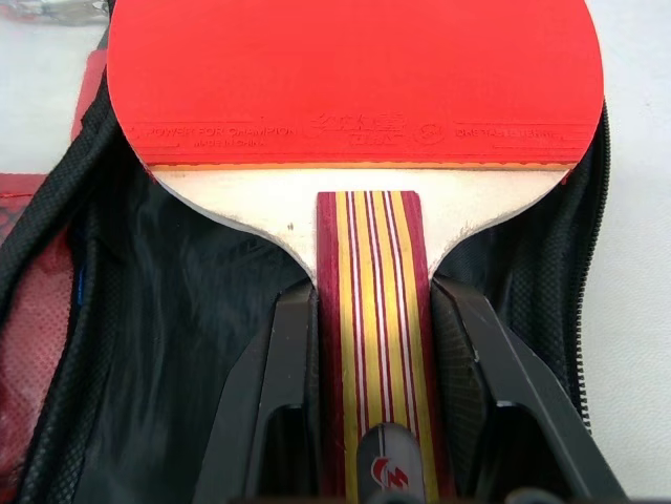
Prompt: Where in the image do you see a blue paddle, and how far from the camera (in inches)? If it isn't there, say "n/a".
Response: n/a

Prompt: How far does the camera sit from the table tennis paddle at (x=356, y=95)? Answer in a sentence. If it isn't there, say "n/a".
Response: The table tennis paddle at (x=356, y=95) sits 4.2 in from the camera.

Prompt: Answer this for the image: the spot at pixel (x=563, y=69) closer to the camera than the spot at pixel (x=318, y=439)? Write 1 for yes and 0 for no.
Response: 0

